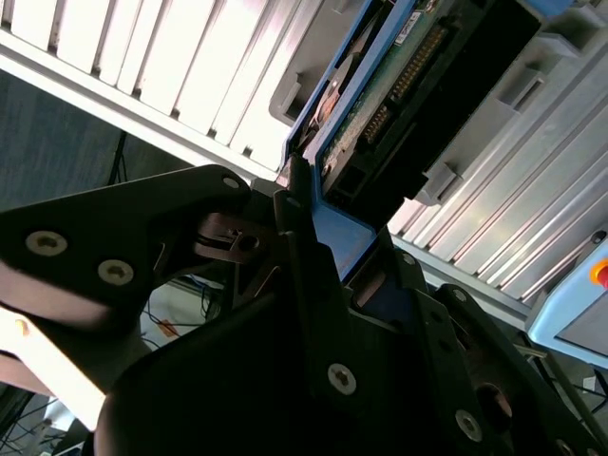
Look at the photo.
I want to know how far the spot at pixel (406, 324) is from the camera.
4 in.

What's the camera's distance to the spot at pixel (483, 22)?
4 in.

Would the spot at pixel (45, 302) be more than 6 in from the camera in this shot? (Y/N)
N.

